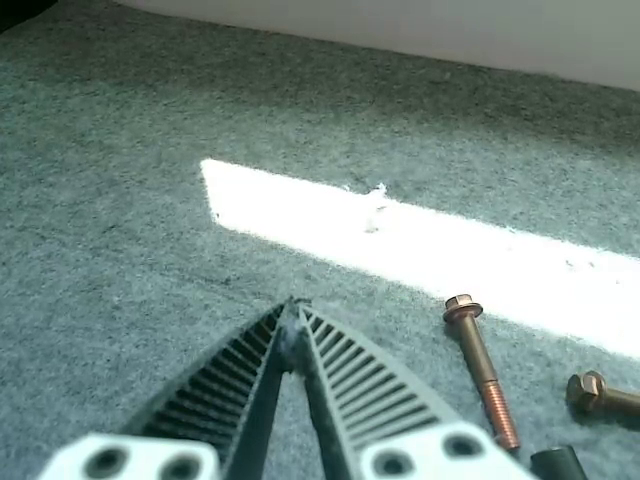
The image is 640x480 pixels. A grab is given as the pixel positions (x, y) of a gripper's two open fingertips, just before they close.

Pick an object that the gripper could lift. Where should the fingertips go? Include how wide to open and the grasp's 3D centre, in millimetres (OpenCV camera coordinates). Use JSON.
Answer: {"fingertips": [[451, 363], [499, 351]], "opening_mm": 26, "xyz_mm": [77, 58, 224]}

